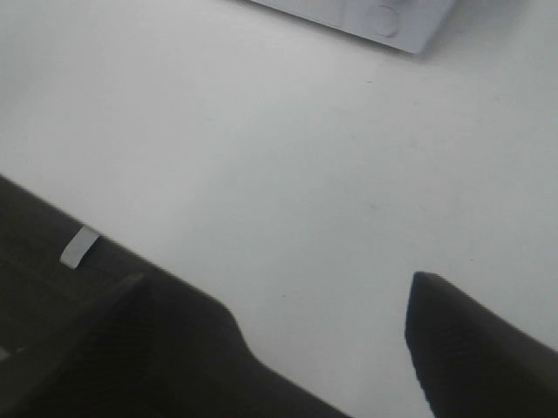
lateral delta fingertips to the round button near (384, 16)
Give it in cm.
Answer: 11.9cm right
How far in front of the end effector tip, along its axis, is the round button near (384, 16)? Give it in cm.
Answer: approx. 38.8cm
